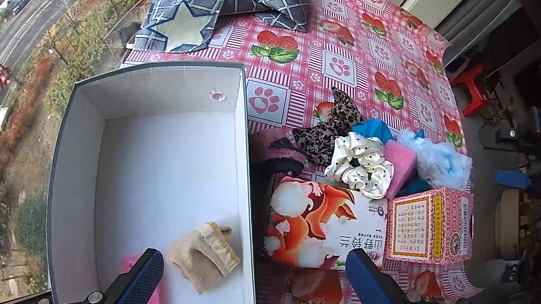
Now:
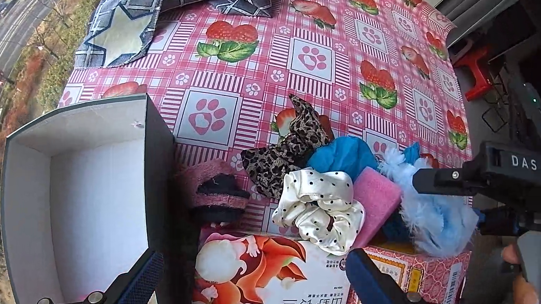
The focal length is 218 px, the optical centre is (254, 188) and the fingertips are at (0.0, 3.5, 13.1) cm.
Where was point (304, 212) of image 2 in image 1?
[349, 168]
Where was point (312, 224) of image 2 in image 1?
[357, 175]
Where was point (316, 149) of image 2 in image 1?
[352, 127]
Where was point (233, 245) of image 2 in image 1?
[302, 186]
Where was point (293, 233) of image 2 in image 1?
[341, 185]
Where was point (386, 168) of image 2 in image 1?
[402, 142]
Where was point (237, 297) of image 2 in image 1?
[305, 231]
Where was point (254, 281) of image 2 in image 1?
[319, 217]
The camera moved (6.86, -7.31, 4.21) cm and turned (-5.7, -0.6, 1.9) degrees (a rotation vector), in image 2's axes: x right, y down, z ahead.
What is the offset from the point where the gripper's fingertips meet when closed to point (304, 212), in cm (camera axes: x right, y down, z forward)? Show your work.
Same point in image 1: (349, 168)
Lens distortion: small
Corrected for the turn = (349, 168) rotated by (5.7, 0.6, -1.9) degrees = (352, 142)
Shift in y = 142 - 212 = -70 px
Pixels from centre = 142 - 188 = -46 px
Depth = (focal length * move down - pixels from centre * move ahead) / shift = (218 * (-7.31) - (-46) * 4.21) / (-70) = (-1593.58 - (-193.66)) / (-70) = -1399.92 / (-70) = 20.0 cm
Right of the camera = (x - centre x) * depth / focal length = (304 - 254) * 20.0 / 218 = 4.6 cm
Down from the camera = (y - centre y) * depth / focal length = (212 - 188) * 20.0 / 218 = 2.2 cm
From the fingertips = (right, down, depth) - fingertips = (4.6, 2.2, 20.0) - (0.0, 3.5, 13.1) = (4.6, -1.3, 6.9) cm
Between the fingers? no
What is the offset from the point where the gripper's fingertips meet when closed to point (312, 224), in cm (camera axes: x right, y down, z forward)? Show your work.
Same point in image 1: (357, 175)
Lens distortion: small
Corrected for the turn = (357, 175) rotated by (5.7, 0.6, -1.9) degrees = (360, 149)
Shift in y = 149 - 224 = -75 px
Pixels from centre = 149 - 188 = -39 px
Depth = (focal length * move down - pixels from centre * move ahead) / shift = (218 * (-7.31) - (-39) * 4.21) / (-75) = (-1593.58 - (-164.19)) / (-75) = -1429.39 / (-75) = 19.1 cm
Right of the camera: about 5.3 cm
Down from the camera: about 3.2 cm
From the fingertips = (right, down, depth) - fingertips = (5.3, 3.2, 19.1) - (0.0, 3.5, 13.1) = (5.3, -0.3, 6.0) cm
Between the fingers? no
